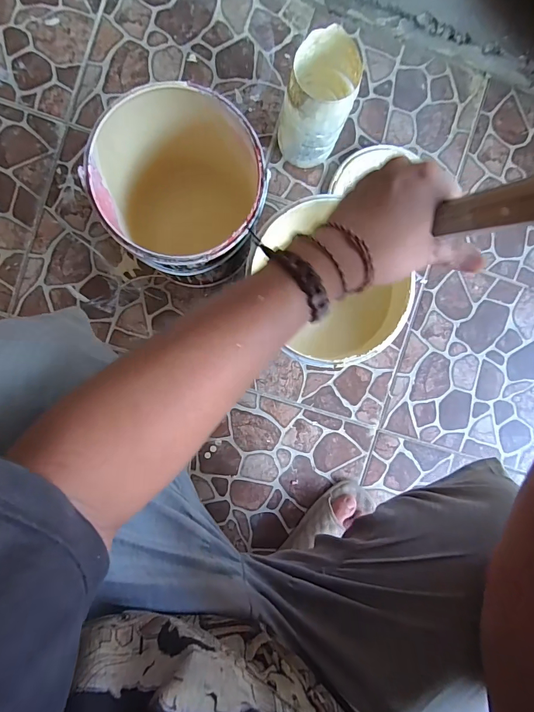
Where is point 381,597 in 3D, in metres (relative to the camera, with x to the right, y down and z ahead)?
(0.088, 0.185, 0.273)

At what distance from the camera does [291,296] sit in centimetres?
19.6

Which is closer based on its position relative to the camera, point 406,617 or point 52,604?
point 52,604

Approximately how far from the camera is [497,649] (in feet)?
0.668

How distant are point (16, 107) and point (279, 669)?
0.743m

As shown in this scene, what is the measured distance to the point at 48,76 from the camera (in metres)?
0.527

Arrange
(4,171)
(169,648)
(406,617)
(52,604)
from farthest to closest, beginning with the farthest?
(4,171) > (406,617) > (169,648) > (52,604)

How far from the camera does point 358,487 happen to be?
572 millimetres

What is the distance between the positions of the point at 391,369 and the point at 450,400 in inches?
4.40

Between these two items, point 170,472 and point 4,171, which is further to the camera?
point 4,171

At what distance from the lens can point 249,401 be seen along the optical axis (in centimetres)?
56.2

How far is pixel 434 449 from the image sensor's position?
0.587 metres

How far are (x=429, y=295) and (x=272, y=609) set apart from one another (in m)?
0.490

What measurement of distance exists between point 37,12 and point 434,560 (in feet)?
2.753

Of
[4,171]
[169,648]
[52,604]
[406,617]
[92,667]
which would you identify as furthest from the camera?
[4,171]

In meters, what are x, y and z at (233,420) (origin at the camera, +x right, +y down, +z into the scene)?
(-0.053, 0.101, 0.561)

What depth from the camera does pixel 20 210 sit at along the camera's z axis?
529 mm

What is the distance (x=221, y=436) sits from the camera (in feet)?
1.838

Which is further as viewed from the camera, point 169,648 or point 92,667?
point 169,648

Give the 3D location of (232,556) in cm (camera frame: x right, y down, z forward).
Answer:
(-3.4, 19.9, 35.3)

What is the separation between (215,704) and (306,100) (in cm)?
52.5

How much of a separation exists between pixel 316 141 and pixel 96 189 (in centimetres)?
29.2

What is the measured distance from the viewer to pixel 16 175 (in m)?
0.524
